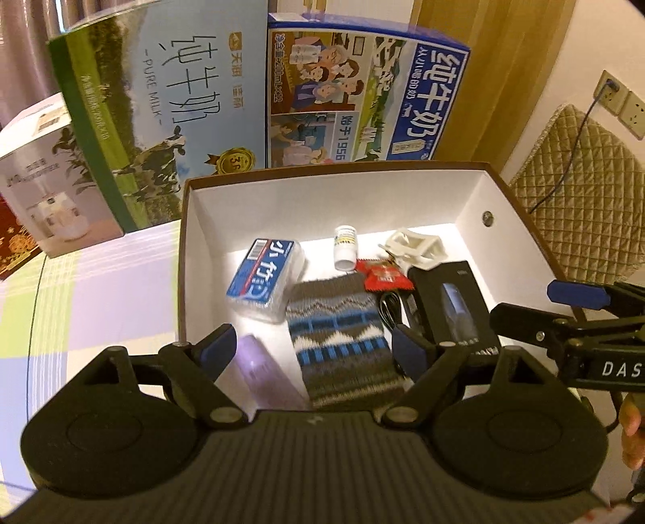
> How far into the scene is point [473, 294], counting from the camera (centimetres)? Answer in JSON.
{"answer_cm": 28.8}
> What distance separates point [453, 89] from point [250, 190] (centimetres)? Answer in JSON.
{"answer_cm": 32.8}
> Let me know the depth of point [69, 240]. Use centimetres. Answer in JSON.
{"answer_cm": 29.9}
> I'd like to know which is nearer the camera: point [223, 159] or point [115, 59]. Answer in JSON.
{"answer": "point [115, 59]"}
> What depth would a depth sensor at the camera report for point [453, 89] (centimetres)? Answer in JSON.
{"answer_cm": 35.4}
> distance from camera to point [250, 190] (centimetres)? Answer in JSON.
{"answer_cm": 27.4}
